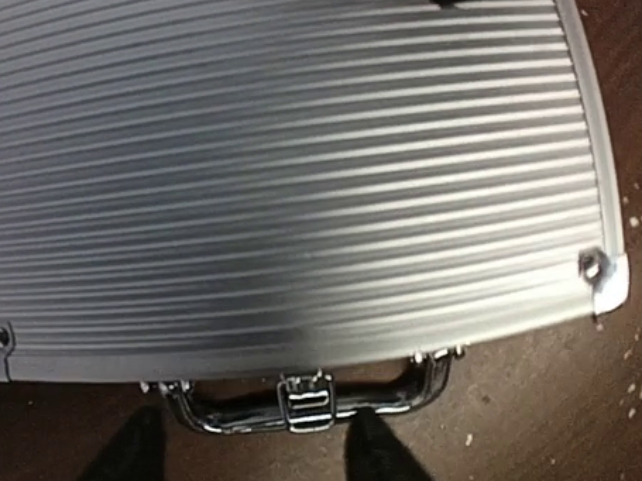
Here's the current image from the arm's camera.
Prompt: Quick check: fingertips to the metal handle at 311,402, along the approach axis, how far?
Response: approx. 5.4 centimetres

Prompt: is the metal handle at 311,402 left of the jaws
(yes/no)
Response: no

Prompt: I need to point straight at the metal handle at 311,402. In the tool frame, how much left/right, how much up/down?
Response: 2.1 centimetres to the right; 5.7 centimetres down

